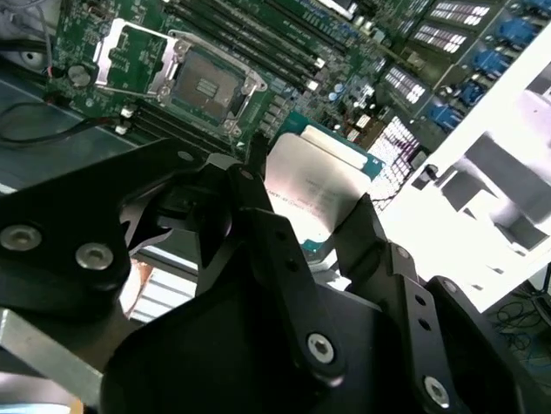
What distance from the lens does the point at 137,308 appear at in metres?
0.55

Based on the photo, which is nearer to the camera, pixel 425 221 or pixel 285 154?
pixel 285 154

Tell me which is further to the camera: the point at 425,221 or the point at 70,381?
the point at 425,221

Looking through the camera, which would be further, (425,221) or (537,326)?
(537,326)

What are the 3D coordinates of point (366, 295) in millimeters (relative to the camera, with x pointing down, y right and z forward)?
(29, 30, 114)

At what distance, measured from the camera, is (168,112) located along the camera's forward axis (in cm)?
35.3

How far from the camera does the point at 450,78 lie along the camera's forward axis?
0.23 meters

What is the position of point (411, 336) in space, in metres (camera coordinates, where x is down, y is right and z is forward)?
(0.031, 0.032, 0.081)

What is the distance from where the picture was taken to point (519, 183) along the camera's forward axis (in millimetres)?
319

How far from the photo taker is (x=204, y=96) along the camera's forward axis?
342mm

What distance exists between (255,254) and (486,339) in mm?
70

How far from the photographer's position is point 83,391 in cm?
6.1

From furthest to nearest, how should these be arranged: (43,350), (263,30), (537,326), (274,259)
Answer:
(537,326), (263,30), (274,259), (43,350)

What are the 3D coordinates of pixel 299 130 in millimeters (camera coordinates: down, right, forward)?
(-33, 11, 150)

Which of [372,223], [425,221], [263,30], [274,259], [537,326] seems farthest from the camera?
[537,326]

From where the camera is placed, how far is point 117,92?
0.34 metres

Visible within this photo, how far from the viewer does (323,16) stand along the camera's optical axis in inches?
11.95

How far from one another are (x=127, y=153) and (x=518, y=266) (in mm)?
575

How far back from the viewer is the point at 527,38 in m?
0.20

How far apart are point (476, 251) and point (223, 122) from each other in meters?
0.41

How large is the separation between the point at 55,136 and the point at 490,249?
0.55m

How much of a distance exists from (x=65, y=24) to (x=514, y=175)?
442mm

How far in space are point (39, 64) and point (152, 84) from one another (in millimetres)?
123
